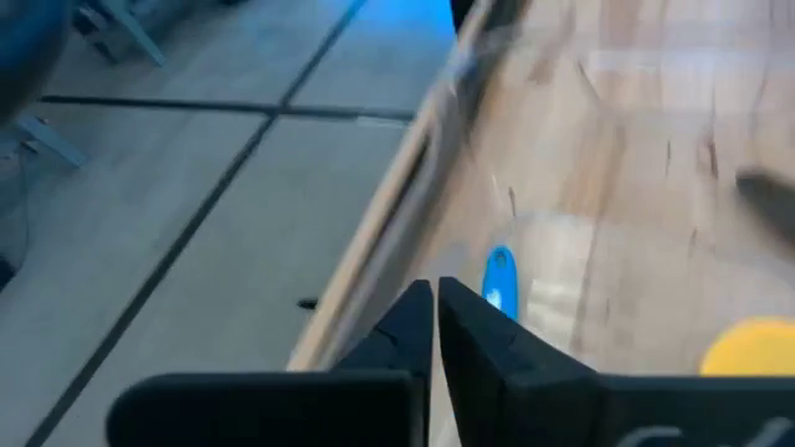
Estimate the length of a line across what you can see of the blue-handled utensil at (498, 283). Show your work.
Real size ≈ 1.7 cm
Opposite edges: (483, 283), (517, 283)
Size in the image = 517 − 483 = 34 px
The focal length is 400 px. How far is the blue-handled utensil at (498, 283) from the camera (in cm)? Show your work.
Distance from the camera = focal length × real size / size in the image = 400 × 1.7 / 34 = 20.0 cm
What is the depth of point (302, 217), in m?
1.532
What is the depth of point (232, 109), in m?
2.164
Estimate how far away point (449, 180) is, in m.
0.270
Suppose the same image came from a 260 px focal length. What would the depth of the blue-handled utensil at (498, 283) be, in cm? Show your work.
Distance from the camera = focal length × real size / size in the image = 260 × 1.7 / 34 = 13.0 cm
